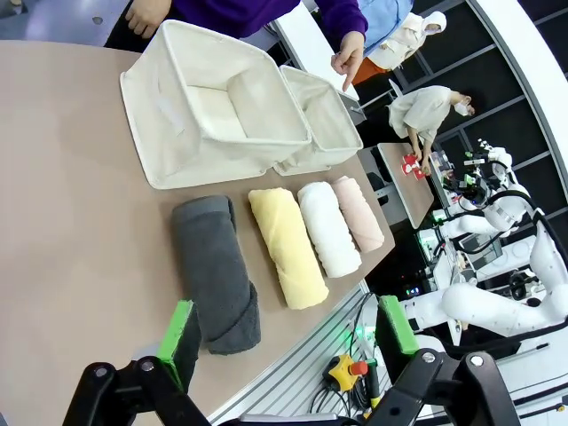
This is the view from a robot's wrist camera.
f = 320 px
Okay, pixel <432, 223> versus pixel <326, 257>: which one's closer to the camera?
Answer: pixel <326, 257>
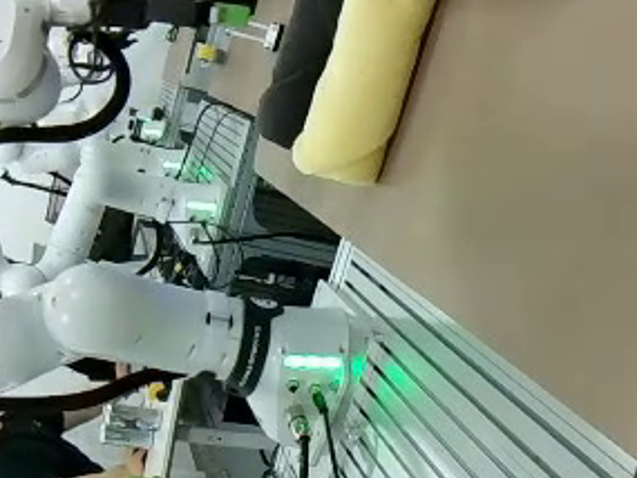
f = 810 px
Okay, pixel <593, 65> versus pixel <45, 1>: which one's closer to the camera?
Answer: pixel <593, 65>
